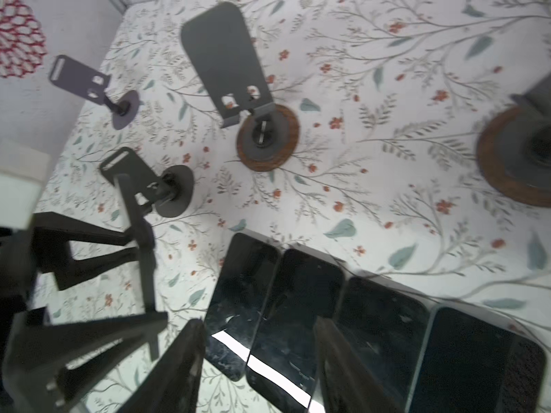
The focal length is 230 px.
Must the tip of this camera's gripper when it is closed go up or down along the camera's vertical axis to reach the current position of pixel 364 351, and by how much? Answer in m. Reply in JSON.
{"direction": "down", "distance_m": 0.078}

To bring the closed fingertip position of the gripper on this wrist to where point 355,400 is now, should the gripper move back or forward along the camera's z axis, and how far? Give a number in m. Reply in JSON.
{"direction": "back", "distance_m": 0.034}

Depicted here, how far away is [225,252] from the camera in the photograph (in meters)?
0.31

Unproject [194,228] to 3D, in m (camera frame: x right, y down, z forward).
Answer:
(-0.119, 0.030, 0.331)

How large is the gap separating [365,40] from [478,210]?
9.05 inches

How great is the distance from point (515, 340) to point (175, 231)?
1.217ft

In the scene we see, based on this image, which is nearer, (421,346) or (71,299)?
(421,346)

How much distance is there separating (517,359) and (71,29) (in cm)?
92.9

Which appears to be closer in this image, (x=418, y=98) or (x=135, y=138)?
(x=418, y=98)

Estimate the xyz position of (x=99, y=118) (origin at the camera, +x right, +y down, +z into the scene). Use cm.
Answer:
(-39.7, -18.7, 49.0)

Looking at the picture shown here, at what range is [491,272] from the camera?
0.702 feet

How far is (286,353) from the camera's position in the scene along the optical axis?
0.805 ft

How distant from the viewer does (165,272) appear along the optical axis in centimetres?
33.2

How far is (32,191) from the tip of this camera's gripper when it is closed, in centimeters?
11.5

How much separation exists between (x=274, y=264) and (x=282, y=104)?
0.20 m

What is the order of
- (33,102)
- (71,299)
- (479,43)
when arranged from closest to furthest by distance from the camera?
(479,43), (71,299), (33,102)

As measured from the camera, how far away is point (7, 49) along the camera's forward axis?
0.45 metres

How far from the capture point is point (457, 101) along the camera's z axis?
0.824ft

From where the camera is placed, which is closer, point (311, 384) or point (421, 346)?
point (421, 346)

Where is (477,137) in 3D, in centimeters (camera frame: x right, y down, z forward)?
(19.6, -6.4, 23.8)

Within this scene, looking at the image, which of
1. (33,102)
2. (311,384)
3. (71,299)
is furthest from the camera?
(33,102)

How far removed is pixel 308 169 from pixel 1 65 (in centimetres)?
68.6

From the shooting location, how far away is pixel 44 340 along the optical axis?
110 mm

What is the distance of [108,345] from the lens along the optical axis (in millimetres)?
131

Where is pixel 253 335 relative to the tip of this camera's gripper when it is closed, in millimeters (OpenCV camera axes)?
(-17, 87, 166)

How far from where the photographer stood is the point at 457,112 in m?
0.25

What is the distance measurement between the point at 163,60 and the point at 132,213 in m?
0.45
